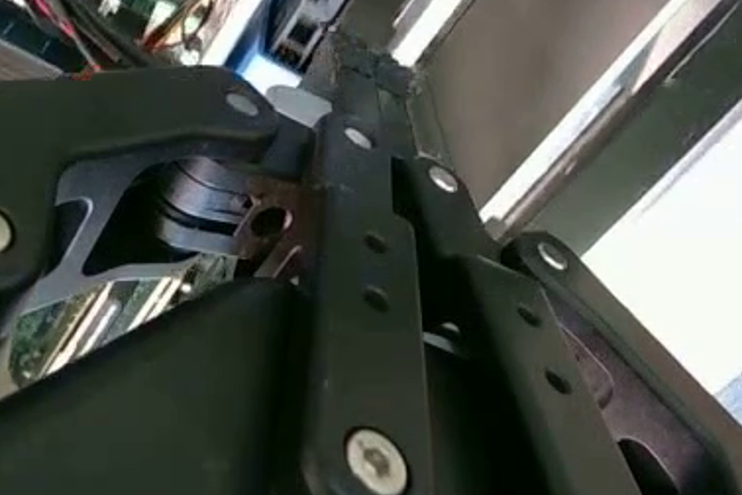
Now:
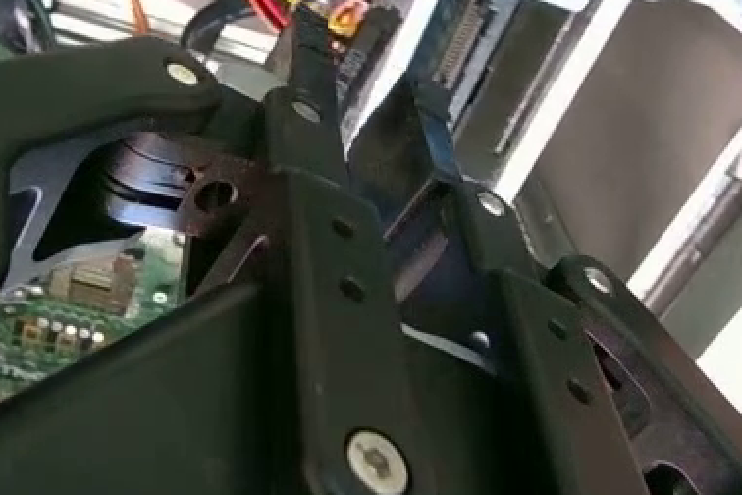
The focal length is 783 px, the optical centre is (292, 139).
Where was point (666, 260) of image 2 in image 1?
[541, 170]
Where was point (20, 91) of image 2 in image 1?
on the gripper
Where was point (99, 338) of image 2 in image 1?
out of view
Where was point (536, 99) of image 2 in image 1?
out of view
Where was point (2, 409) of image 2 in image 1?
on the gripper
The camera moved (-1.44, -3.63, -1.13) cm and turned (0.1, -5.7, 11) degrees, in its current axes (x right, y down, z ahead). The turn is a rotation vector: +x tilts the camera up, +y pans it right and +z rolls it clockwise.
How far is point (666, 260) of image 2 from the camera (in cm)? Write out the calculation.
Match in image 1: (541, 170)
Lens distortion: small
With the camera's turn undone = (541, 170) rotated by (-0.1, 5.7, -11) degrees = (631, 115)
Shift in y = 115 − 260 = -145 px
Pixels from centre = 115 − 139 = -24 px
Depth = (focal length × move down − pixels from centre × move ahead) ÷ shift = (783 × (-3.63) − (-24) × (-1.13)) ÷ (-145) = (-2842.29 − 27.12) ÷ (-145) = -2869.41 ÷ (-145) = 19.8 cm
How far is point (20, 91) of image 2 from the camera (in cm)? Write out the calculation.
Match in image 1: it moves with the camera, so can't triangulate
Depth ≈ 9.2 cm
